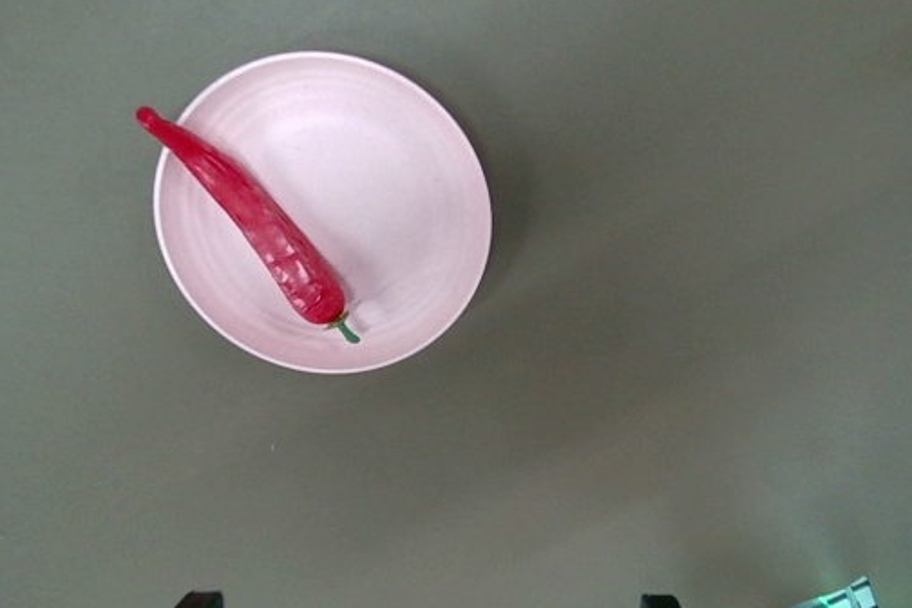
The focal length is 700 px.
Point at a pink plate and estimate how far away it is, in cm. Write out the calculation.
Position in the image: (359, 154)
Edge pixels: (252, 352), (392, 72)
Size in pixels = sqrt((392 - 252)^2 + (352 - 72)^2) = 313 px
Physical size: about 19.5 cm
Depth = focal length * physical size / size in pixels = 700 * 19.5 / 313 = 43.6 cm
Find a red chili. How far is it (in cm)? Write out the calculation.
Position in the image: (306, 281)
Edge pixels: (178, 125), (357, 341)
Size in pixels = sqrt((357 - 178)^2 + (341 - 125)^2) = 281 px
Physical size: about 16.5 cm
Depth = focal length * physical size / size in pixels = 700 * 16.5 / 281 = 41.1 cm
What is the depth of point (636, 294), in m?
0.49
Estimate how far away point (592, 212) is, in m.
0.46
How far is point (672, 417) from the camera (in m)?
0.54
